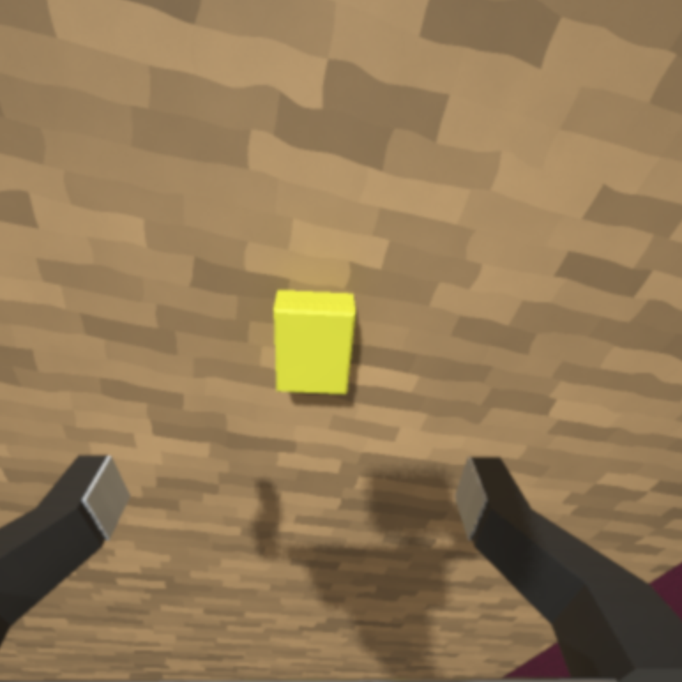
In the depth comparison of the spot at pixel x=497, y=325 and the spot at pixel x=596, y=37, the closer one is the spot at pixel x=596, y=37.
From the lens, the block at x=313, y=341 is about 0.177 m away.
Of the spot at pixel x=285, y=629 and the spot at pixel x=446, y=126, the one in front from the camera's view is the spot at pixel x=446, y=126.
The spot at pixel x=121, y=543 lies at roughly 0.288 m from the camera.
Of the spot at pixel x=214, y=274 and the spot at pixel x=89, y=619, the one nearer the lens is the spot at pixel x=214, y=274.
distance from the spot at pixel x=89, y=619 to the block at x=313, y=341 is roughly 0.419 m
